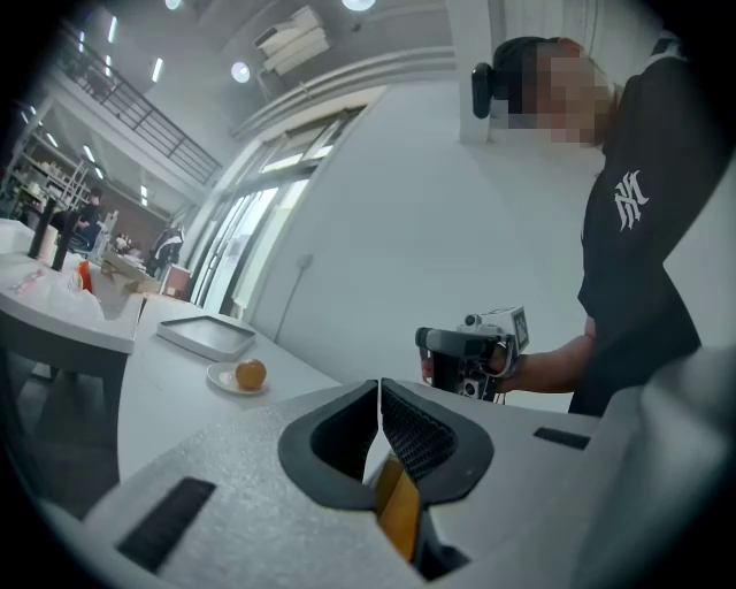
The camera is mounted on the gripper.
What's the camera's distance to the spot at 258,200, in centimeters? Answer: 212.7cm
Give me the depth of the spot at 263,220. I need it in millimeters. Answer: 1843mm
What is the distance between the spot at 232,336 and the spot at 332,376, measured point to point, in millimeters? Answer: 494mm
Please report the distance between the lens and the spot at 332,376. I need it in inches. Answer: 31.6in
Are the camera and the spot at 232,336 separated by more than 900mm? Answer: no
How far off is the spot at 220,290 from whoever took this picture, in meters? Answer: 1.774m
